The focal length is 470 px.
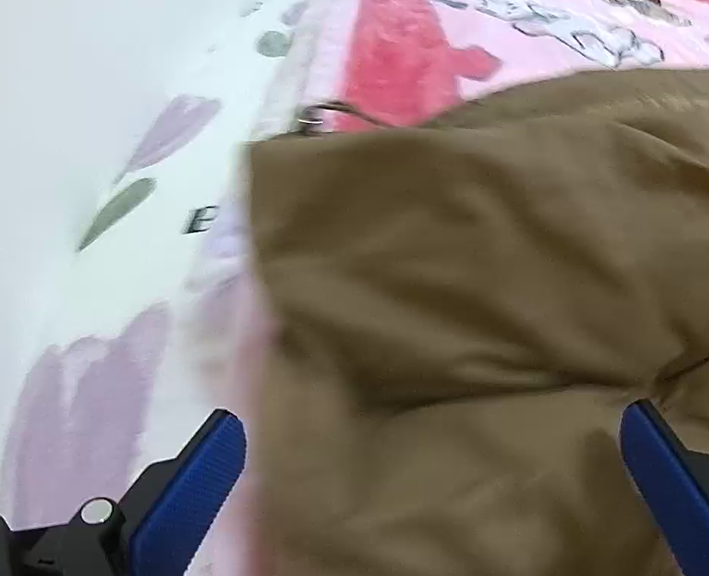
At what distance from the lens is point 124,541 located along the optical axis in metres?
0.07

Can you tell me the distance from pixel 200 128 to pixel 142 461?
0.36 m

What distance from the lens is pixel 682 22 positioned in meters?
0.59

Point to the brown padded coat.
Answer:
(556, 307)

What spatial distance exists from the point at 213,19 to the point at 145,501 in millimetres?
755

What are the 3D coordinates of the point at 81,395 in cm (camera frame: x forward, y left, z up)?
(28.7, 20.0, -7.5)

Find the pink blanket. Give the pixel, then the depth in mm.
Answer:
(518,6), 580 mm

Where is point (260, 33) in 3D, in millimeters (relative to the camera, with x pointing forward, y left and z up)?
(642, 162, 393)

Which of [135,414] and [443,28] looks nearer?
[135,414]

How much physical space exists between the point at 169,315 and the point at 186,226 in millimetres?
95

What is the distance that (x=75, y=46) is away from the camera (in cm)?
34.5

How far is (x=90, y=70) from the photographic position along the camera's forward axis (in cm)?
38.1

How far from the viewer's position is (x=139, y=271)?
1.162 feet

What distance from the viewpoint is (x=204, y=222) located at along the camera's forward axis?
1.226 feet

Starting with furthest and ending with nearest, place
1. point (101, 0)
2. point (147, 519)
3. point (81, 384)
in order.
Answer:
1. point (101, 0)
2. point (81, 384)
3. point (147, 519)

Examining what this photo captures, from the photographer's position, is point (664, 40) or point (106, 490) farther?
point (664, 40)

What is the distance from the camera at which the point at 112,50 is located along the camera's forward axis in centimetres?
40.9

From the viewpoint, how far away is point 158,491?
0.269ft

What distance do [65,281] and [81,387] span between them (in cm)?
12.4
